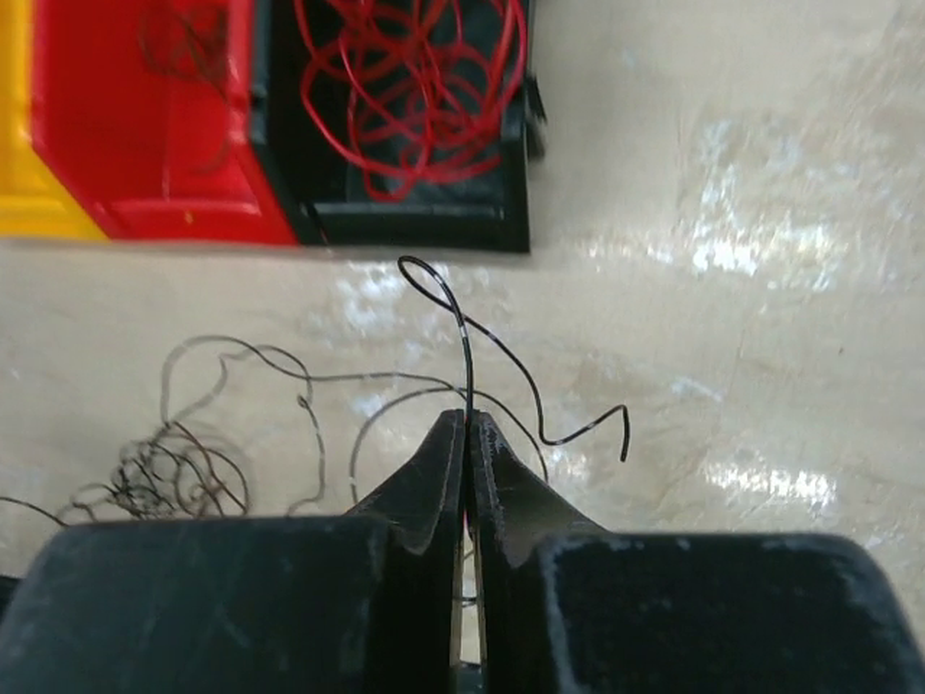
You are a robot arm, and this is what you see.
**Question:** Where does the yellow bin at 36,206 sit, left or right, with respect to the gripper?
**Answer:** left

**Question:** quick check: the red bin at 139,80 left or right of the tool tip
**Answer:** left

**Question:** Figure out the distance from the fingertips to the black bin at 477,213. Report lengths in cm.
**Answer:** 13.5

**Question:** From the fingertips, how far forward (along the gripper axis) is the red bin at 139,80? Report lengths in cm.
**Answer:** 24.1

